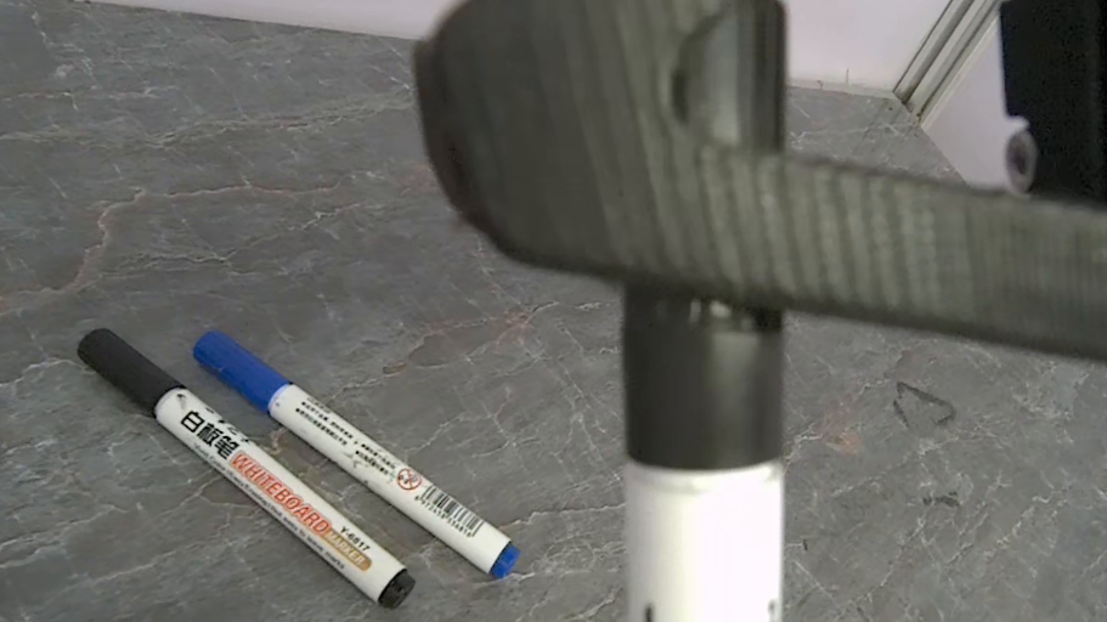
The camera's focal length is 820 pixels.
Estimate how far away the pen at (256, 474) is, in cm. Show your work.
True size ≈ 14.0 cm
Opposite edges: (87, 334), (404, 597)
Size in the image = √((404 − 87)² + (597 − 334)²) = 412 px
Depth = focal length × true size ÷ size in the image = 820 × 14.0 ÷ 412 = 27.9 cm
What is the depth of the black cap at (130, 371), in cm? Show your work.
True size ≈ 3.4 cm
Opposite edges: (85, 335), (162, 397)
Size in the image = √((162 − 85)² + (397 − 335)²) = 99 px
Depth = focal length × true size ÷ size in the image = 820 × 3.4 ÷ 99 = 28.2 cm
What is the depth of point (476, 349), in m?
0.366
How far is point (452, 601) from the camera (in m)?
0.294
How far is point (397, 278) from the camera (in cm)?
37.0
